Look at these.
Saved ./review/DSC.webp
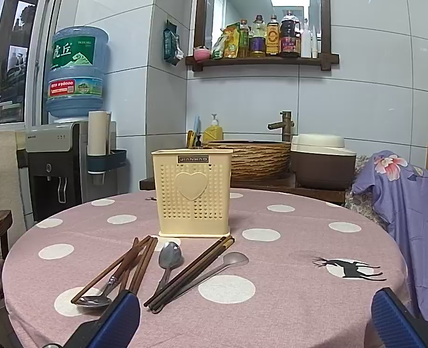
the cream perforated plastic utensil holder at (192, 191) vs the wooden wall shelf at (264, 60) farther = the wooden wall shelf
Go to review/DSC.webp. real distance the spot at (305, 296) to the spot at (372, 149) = 120 cm
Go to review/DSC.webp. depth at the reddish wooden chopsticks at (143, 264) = 39 cm
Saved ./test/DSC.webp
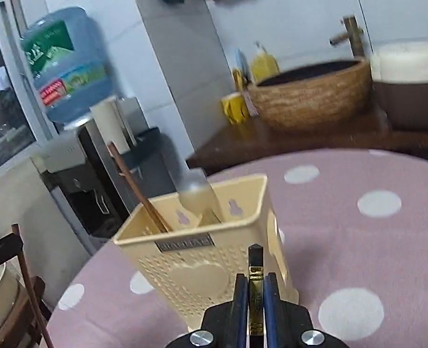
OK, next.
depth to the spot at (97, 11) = 86 cm
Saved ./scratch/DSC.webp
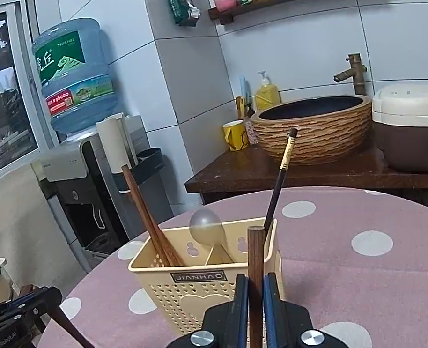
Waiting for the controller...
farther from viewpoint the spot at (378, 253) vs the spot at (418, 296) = the spot at (378, 253)
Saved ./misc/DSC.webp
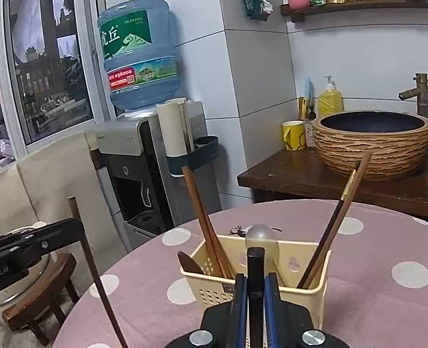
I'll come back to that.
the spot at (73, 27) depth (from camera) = 100 cm
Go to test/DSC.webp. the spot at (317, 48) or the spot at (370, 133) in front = the spot at (370, 133)
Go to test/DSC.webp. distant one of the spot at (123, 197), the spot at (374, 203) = the spot at (123, 197)
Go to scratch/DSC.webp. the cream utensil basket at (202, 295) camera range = 25 cm
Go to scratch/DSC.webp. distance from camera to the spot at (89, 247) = 107 cm
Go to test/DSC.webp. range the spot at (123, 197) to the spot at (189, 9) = 74 cm
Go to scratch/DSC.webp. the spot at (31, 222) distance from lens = 92 cm
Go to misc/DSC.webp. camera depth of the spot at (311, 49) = 106 cm
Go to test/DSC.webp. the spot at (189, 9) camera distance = 99 cm
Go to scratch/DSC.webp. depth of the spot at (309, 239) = 47 cm
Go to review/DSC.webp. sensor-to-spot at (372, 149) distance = 126 cm
